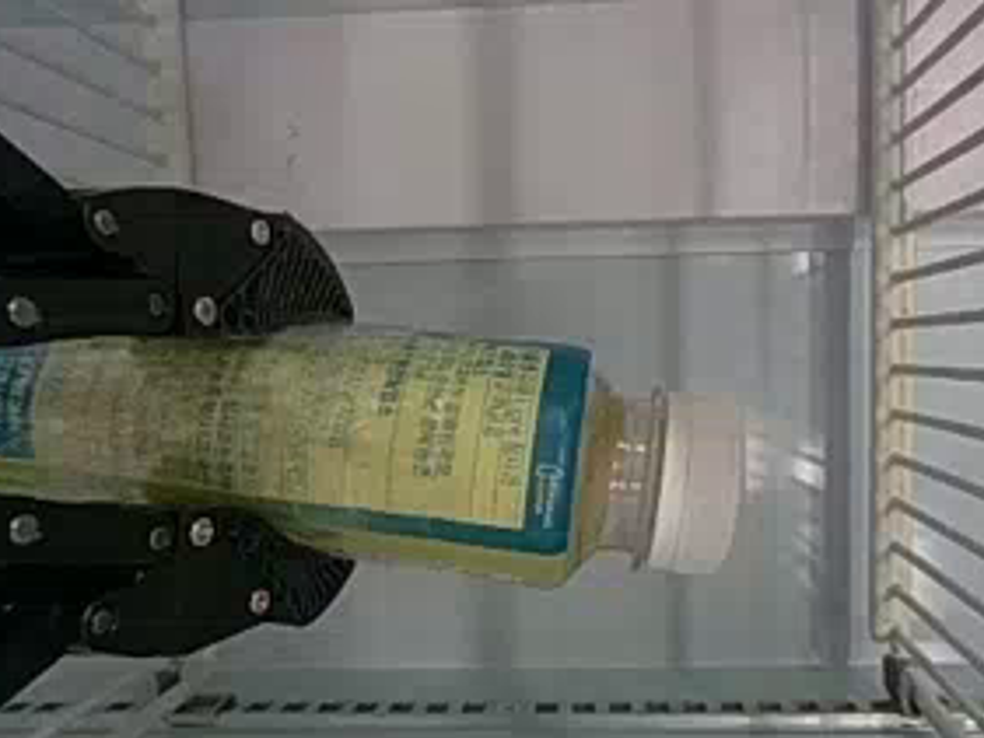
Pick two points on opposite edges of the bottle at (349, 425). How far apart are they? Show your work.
Real size ≈ 4.7 cm
Edges: (337, 552), (360, 325)
Apparent size = √((360 - 337)² + (552 - 325)²) = 228 px
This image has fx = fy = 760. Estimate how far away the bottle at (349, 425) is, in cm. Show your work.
Distance from the camera = focal length × real size / apparent size = 760 × 4.7 / 228 = 15.7 cm
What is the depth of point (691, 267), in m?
0.319
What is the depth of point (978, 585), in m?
0.316
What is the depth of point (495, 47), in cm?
29.6
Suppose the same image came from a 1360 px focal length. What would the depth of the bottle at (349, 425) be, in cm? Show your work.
Distance from the camera = focal length × real size / apparent size = 1360 × 4.7 / 228 = 28.0 cm
